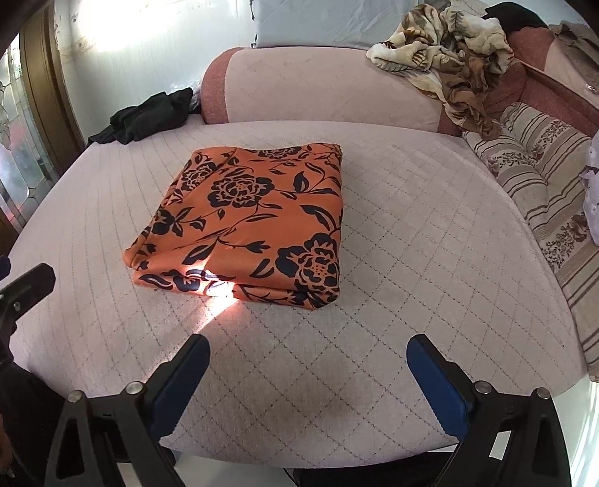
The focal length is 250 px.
[request] Depth reading at the spot at pixel [373, 68]?
[1] 46.1 inches [2] 21.1 inches
[reply] [2] 21.1 inches
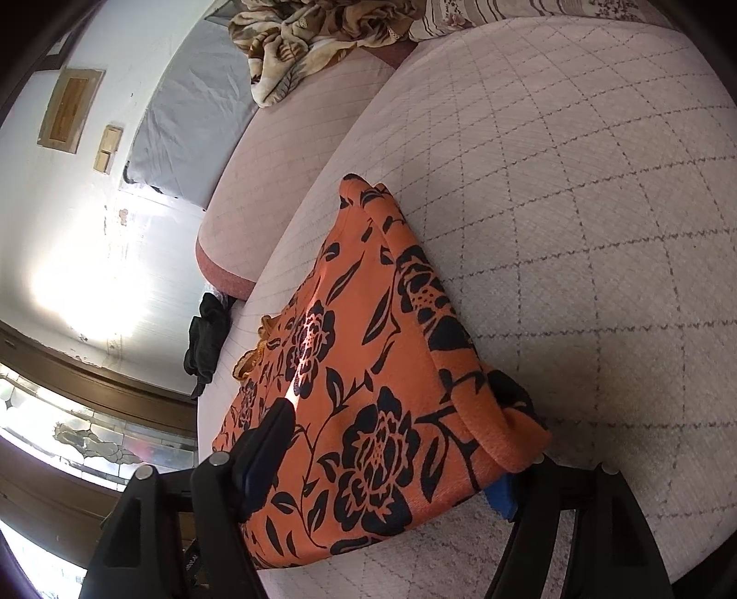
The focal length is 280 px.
[request] Depth reading at the spot at pixel [376, 298]?
[1] 3.2 inches [2] 1.7 inches [3] 11.3 inches [4] 6.0 inches
[reply] [4] 6.0 inches
